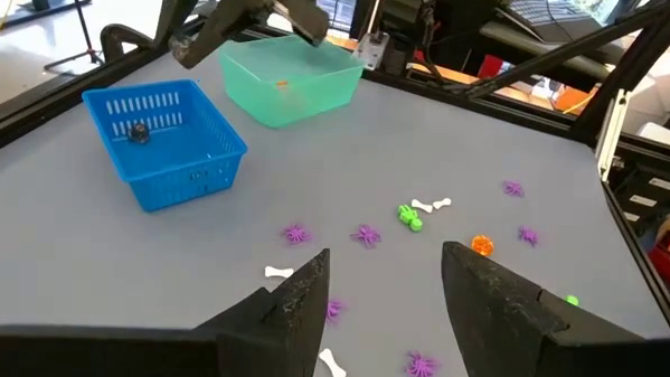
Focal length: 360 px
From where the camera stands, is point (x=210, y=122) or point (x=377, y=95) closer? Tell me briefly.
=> I'd say point (x=210, y=122).
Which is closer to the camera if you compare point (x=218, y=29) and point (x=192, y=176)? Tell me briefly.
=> Point (x=218, y=29) is the nearer one.
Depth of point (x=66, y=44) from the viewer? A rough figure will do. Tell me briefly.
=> Somewhere near 2202 mm.
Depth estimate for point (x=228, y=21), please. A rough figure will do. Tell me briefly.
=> That's 286 mm.
